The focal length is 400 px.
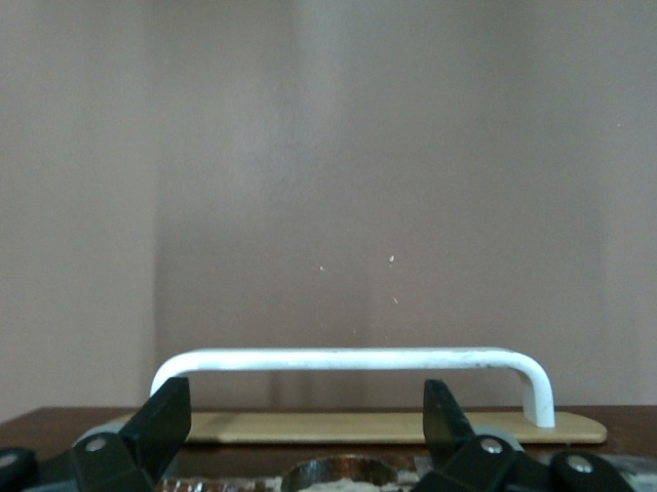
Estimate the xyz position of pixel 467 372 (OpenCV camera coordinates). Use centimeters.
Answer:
(10.5, 9.5, 30.7)

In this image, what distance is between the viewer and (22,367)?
0.320 metres

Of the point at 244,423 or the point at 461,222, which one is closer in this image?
the point at 244,423

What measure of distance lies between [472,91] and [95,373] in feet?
1.231

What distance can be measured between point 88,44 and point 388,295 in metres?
0.318

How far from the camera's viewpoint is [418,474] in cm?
13.6

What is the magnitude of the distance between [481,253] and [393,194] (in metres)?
0.083

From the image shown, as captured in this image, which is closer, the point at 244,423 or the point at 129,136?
the point at 244,423

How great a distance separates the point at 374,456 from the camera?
148 millimetres

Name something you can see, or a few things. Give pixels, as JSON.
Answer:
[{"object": "white handle", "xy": [349, 359]}]

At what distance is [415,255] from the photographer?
12.22 inches

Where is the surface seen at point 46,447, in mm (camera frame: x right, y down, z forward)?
(-127, 88, 176)

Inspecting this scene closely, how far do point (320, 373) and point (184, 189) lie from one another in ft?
0.599

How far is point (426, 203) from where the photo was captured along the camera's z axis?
0.311m

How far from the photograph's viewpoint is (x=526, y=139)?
1.014 ft

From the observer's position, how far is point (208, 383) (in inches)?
12.38

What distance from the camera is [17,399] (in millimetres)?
319
